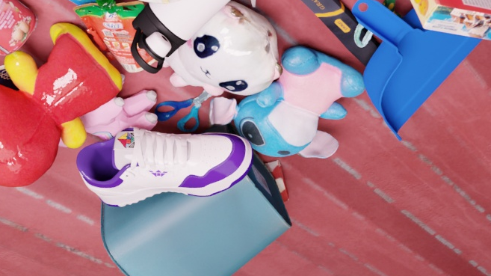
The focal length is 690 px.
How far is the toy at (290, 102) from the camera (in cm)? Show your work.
Edge pixels: (319, 51), (270, 157)
True size ≈ 16.5 cm
Size in pixels = √((319 - 270)² + (157 - 51)²) = 117 px
Depth = focal length × true size / size in pixels = 690 × 16.5 / 117 = 97.3 cm
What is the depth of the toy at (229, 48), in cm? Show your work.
Edge pixels: (163, 61), (279, 61)
True size ≈ 14.9 cm
Size in pixels = 279 - 163 = 116 px
Depth = focal length × true size / size in pixels = 690 × 14.9 / 116 = 88.6 cm
